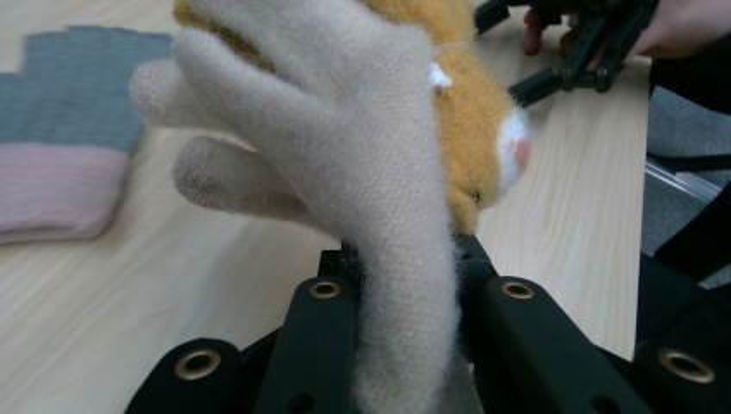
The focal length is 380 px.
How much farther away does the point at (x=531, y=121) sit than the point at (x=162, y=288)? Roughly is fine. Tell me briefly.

Approximately 11 cm.

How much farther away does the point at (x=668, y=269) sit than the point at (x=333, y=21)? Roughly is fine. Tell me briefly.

Approximately 30 cm.

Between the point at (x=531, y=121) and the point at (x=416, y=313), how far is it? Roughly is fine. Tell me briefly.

Estimated: 28 cm.

